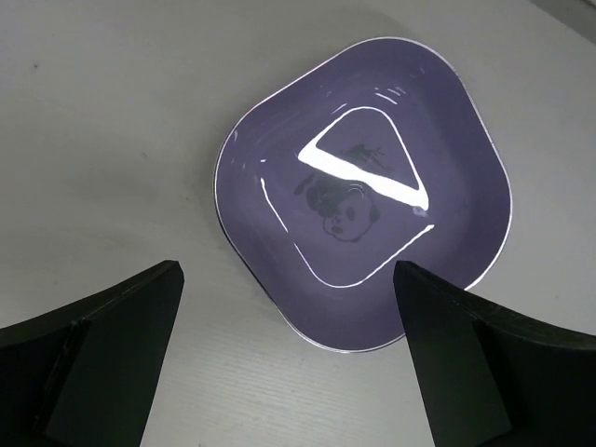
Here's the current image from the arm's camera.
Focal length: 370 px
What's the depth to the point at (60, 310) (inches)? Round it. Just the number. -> 4
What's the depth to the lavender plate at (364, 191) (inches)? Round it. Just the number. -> 8
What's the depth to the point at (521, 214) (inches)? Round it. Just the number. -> 9
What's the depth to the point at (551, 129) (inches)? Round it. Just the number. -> 9
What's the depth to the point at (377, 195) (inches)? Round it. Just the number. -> 8
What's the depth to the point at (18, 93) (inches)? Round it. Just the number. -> 7
